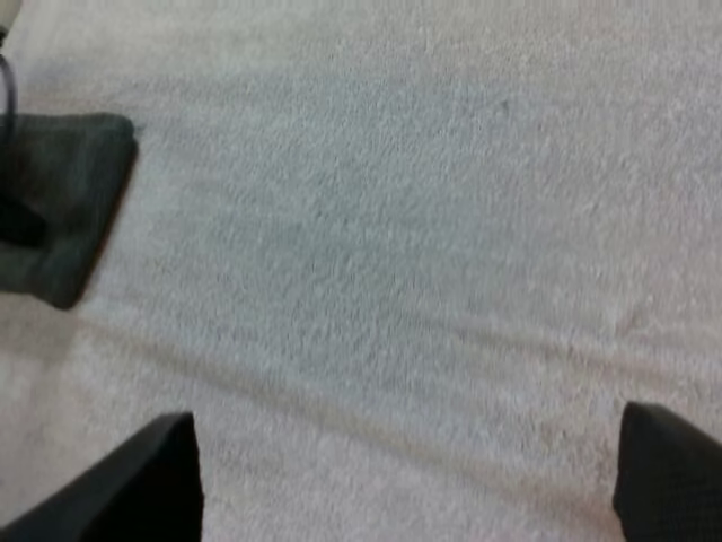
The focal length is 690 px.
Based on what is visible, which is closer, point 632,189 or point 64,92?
point 632,189

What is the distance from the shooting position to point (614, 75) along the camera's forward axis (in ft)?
1.293

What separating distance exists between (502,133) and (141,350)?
281mm

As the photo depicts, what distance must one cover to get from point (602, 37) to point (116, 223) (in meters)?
0.366

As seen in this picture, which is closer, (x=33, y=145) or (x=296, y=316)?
(x=296, y=316)

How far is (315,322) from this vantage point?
1.392 feet

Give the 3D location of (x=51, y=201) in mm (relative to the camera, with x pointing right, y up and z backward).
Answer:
(-261, 66, -568)

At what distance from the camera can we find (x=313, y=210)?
452 millimetres

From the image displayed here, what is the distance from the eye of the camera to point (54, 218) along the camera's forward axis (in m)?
0.559

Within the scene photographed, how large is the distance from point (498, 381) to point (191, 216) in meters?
0.257

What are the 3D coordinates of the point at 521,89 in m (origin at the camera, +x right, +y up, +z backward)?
(0.092, 0.115, -0.415)

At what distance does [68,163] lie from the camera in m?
0.571

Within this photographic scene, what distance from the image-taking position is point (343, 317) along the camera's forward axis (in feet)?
1.367

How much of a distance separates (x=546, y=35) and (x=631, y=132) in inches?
3.43

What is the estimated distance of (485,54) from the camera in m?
0.434

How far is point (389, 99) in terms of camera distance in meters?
0.454

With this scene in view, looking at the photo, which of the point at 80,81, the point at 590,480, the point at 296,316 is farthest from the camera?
the point at 80,81
